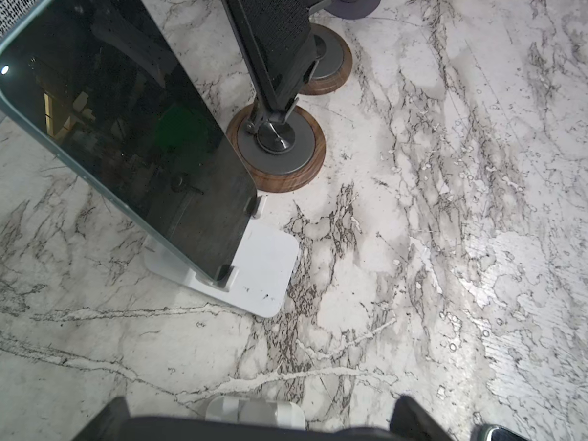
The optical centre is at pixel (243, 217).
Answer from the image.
<question>so where's the phone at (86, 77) relative to the camera? x, y, z please, in millimetres, axes x forward, y left, z up.</question>
<answer>123, 64, 53</answer>
